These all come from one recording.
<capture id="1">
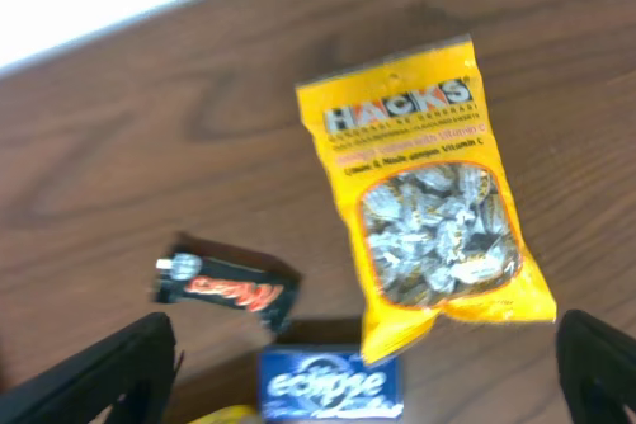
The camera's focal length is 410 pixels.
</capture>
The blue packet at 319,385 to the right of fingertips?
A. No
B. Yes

A

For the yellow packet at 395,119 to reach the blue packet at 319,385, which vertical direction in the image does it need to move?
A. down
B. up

A

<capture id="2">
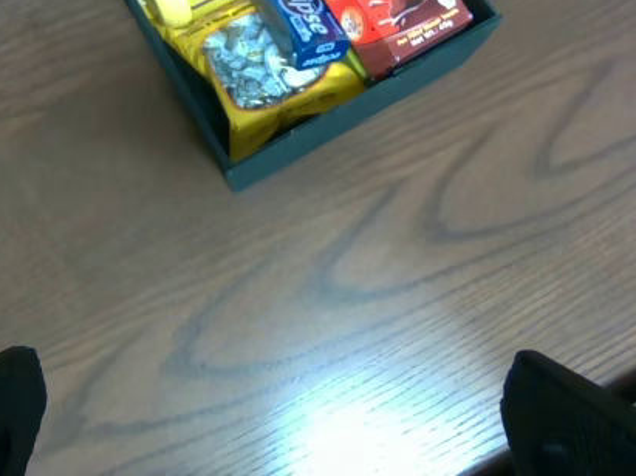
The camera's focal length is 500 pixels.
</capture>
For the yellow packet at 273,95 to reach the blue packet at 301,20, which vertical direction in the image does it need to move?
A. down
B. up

B

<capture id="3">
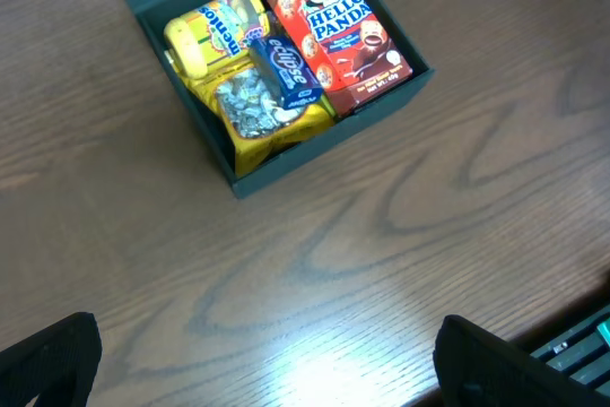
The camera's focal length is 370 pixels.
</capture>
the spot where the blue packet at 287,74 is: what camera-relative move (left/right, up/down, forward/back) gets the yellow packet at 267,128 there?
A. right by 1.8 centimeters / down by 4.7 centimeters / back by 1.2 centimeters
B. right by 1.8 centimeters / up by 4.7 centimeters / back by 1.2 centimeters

B

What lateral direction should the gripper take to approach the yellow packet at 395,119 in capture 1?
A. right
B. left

A

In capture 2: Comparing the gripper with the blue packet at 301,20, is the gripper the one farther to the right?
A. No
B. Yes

A

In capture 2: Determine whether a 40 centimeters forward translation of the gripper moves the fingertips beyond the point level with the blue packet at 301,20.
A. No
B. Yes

B

